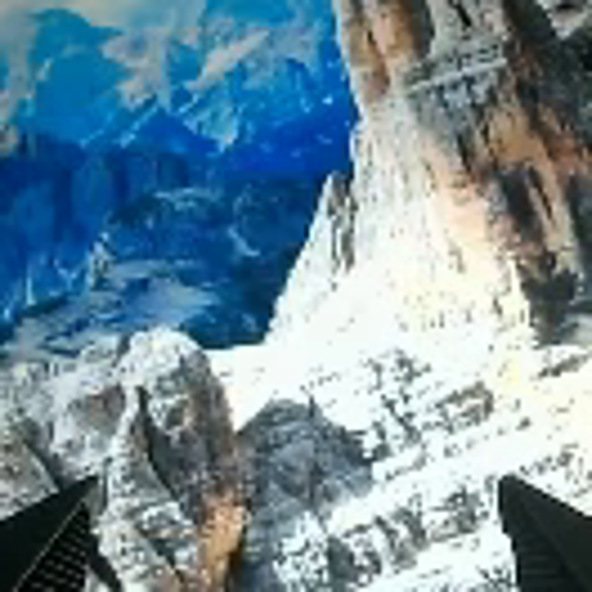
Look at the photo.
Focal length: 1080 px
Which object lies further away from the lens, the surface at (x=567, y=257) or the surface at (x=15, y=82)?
the surface at (x=15, y=82)
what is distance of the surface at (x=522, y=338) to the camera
around 23.4 in
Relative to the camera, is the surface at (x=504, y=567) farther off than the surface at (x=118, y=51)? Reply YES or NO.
NO
